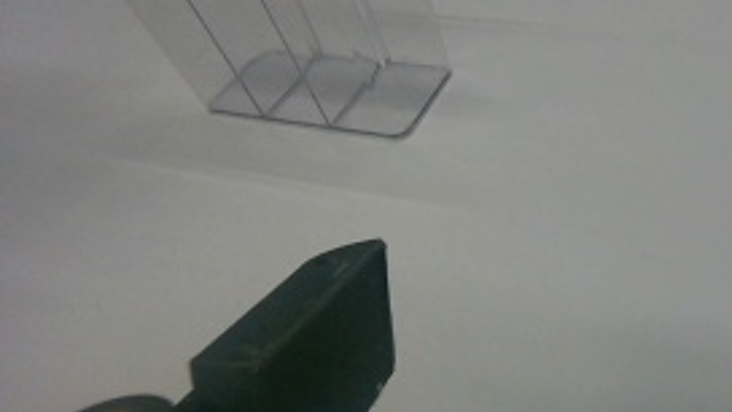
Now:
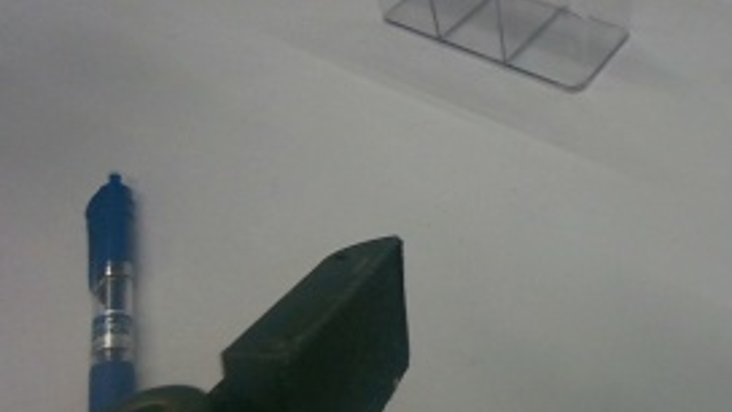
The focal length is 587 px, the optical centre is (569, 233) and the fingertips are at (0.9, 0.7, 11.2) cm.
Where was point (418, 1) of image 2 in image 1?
[237, 86]
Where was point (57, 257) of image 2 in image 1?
out of view
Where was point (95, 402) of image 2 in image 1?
out of view
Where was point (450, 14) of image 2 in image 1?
[274, 92]
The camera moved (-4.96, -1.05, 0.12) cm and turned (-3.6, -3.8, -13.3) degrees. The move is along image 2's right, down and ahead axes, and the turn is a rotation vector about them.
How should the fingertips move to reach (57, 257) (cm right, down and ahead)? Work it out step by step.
In image 1: out of view, so can't triangulate
Depth ≈ 22.8 cm
Right of the camera ≈ -20.1 cm
Down from the camera ≈ 0.9 cm
From the fingertips = (right, down, depth) - fingertips = (-20.1, 0.9, 22.8) - (0.9, 0.7, 11.2) = (-21.0, 0.2, 11.6) cm
If I closed now, would that point be between the fingertips? no
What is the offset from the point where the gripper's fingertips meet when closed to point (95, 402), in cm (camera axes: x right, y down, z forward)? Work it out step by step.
In image 1: out of view, so can't triangulate
Depth ≈ 18.4 cm
Right of the camera ≈ -15.0 cm
Down from the camera ≈ 5.4 cm
From the fingertips = (right, down, depth) - fingertips = (-15.0, 5.4, 18.4) - (0.9, 0.7, 11.2) = (-15.9, 4.7, 7.2) cm
If I closed now, would that point be between the fingertips? no
